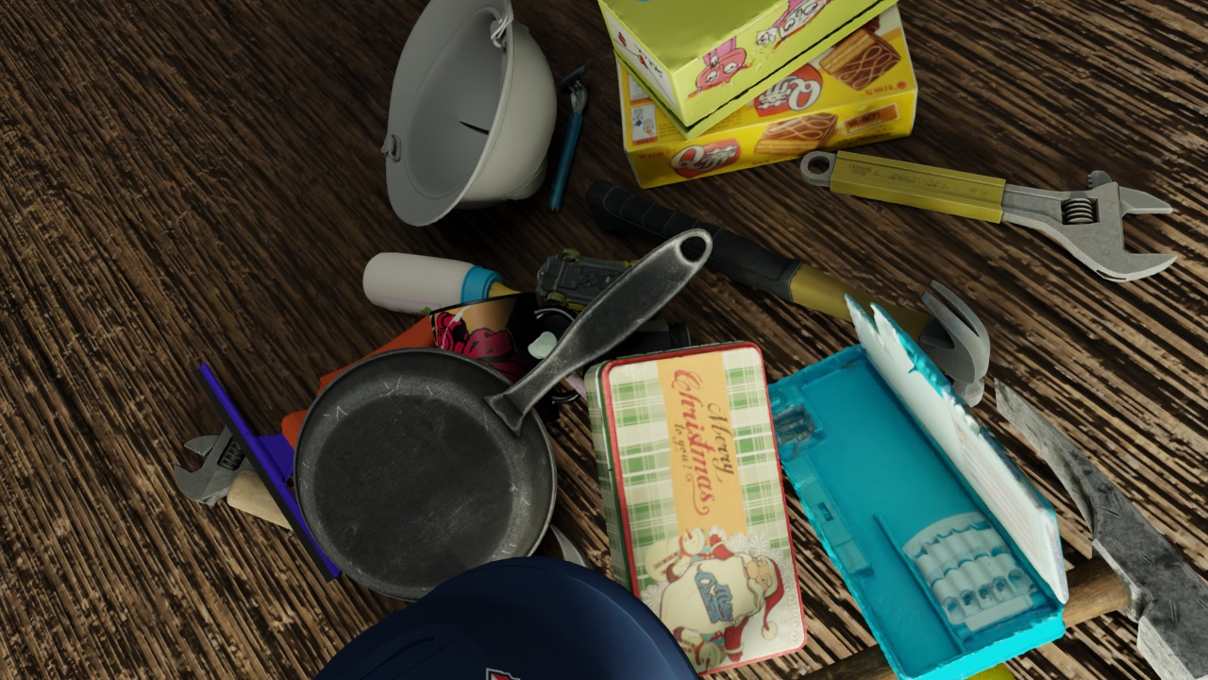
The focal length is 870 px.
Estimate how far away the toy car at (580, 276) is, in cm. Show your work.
Edges: (536, 291), (635, 261)
True size across the line of sight: about 8.5 cm
Size in pixels = sqrt((635 - 536)^2 + (291 - 261)^2) = 103 px
Depth = focal length * true size / size in pixels = 870 * 8.5 / 103 = 71.8 cm
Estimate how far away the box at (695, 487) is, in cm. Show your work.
Edges: (669, 352), (720, 671)
True size across the line of sight: about 20.8 cm
Size in pixels = sqrt((720 - 669)^2 + (671 - 352)^2) = 323 px
Depth = focal length * true size / size in pixels = 870 * 20.8 / 323 = 56.0 cm
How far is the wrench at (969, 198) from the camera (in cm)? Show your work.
Edges: (807, 152), (1167, 267)
True size across the line of sight: about 28.8 cm
Size in pixels = sqrt((1167 - 807)^2 + (267 - 152)^2) = 378 px
Depth = focal length * true size / size in pixels = 870 * 28.8 / 378 = 66.3 cm
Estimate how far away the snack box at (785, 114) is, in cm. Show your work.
Edges: (622, 127), (913, 68)
True size across the line of sight: about 24.7 cm
Size in pixels = sqrt((913 - 622)^2 + (127 - 68)^2) = 297 px
Depth = focal length * true size / size in pixels = 870 * 24.7 / 297 = 72.4 cm
